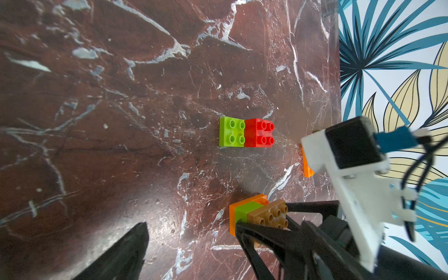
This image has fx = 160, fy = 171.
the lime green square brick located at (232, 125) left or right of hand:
right
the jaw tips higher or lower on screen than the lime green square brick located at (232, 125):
lower
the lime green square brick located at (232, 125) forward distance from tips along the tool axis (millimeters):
106
